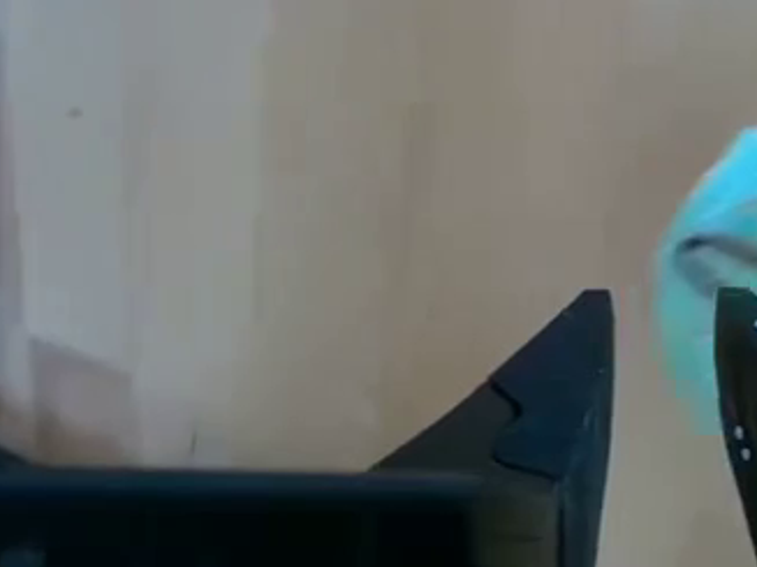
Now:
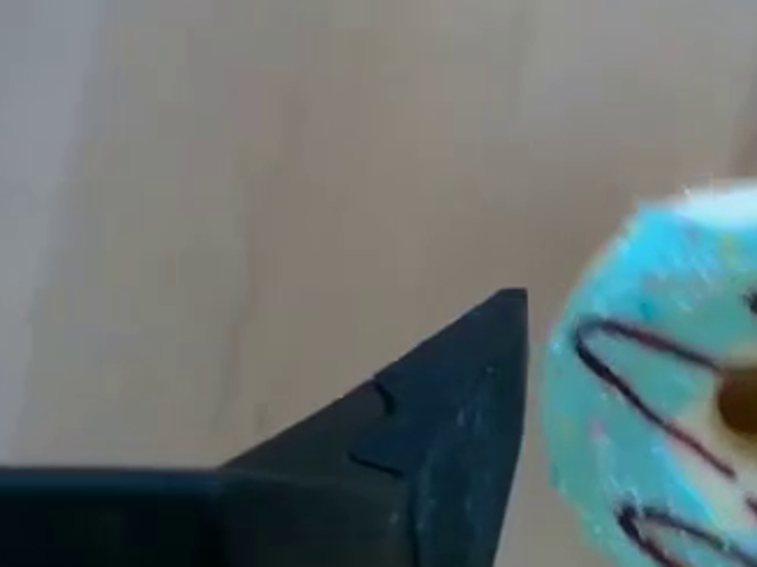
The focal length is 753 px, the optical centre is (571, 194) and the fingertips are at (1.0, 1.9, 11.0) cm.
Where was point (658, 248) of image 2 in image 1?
[756, 173]
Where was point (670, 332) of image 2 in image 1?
out of view
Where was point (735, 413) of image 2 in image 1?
out of view
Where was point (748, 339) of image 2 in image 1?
out of view
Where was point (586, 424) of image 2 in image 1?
[692, 327]
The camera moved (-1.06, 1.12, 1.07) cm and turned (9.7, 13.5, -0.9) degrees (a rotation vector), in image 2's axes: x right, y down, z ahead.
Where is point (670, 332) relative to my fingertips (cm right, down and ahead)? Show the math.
In image 1: out of view, so can't triangulate
Estimated depth ≈ 12.7 cm
Right of the camera = (x - centre x) × depth / focal length = (670 - 571) × 12.7 / 753 = 1.7 cm
Down from the camera = (y - centre y) × depth / focal length = (332 - 194) × 12.7 / 753 = 2.3 cm
Offset = (right, down, depth) - fingertips = (1.7, 2.3, 12.7) - (1.0, 1.9, 11.0) = (0.7, 0.4, 1.7) cm
If I closed now, would that point be between the fingertips? maybe
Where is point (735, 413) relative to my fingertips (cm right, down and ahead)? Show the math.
In image 1: out of view, so can't triangulate
Estimated depth ≈ 13.1 cm
Right of the camera = (x - centre x) × depth / focal length = (735 - 571) × 13.1 / 753 = 2.9 cm
Down from the camera = (y - centre y) × depth / focal length = (413 - 194) × 13.1 / 753 = 3.8 cm
Offset = (right, down, depth) - fingertips = (2.9, 3.8, 13.1) - (1.0, 1.9, 11.0) = (1.9, 1.9, 2.1) cm
If I closed now, would that point be between the fingertips? no
